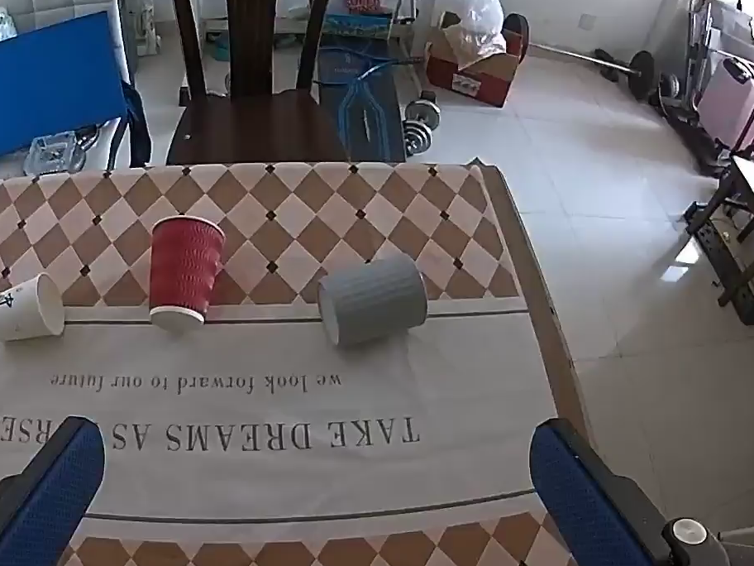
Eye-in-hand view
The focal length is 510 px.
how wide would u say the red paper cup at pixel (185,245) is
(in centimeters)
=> 7.4 centimetres wide.
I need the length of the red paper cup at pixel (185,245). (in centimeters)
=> I'd say 12.8 centimetres.
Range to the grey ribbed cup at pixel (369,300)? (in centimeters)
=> Depth: 52.2 centimetres.
